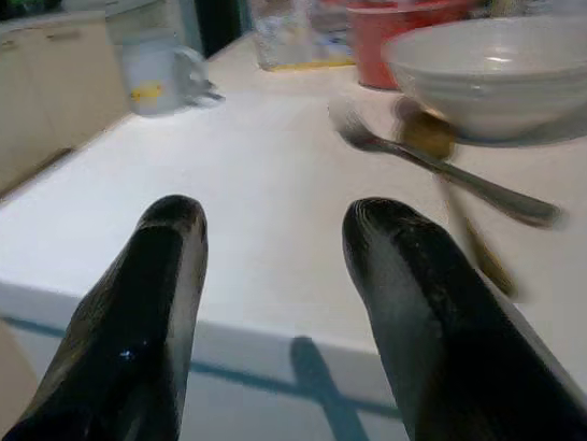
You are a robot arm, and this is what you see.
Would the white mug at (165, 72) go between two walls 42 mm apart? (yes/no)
No
